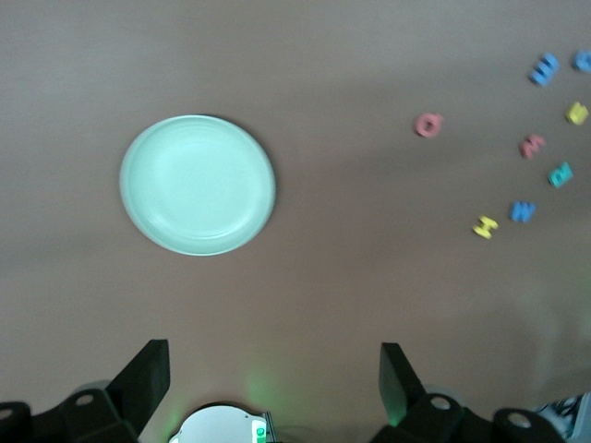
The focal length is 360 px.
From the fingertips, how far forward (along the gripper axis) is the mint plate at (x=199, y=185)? About 351 millimetres.
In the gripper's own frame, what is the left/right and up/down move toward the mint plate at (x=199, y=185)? 131 millimetres to the left and 89 millimetres up.
